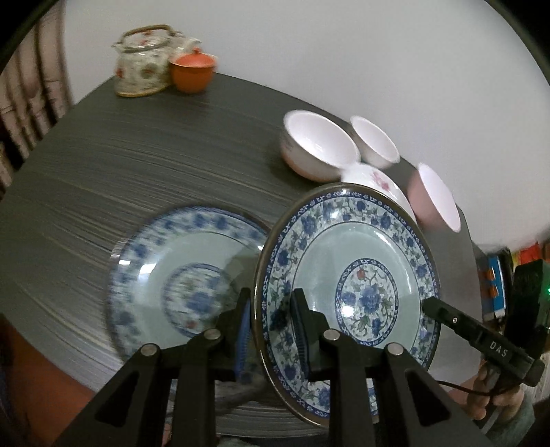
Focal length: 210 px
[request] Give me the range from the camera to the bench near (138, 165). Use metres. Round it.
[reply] About 0.23 metres from the camera.
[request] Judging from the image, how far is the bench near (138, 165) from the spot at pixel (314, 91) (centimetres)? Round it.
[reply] Just about 42 centimetres.
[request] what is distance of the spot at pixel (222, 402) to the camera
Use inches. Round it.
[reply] About 6 inches from the camera.
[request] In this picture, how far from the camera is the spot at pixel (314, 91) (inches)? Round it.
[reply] It's about 16 inches away.
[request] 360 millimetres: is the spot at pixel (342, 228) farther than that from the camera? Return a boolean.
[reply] False
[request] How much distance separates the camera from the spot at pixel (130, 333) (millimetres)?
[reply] It's roughly 149 millimetres from the lens.
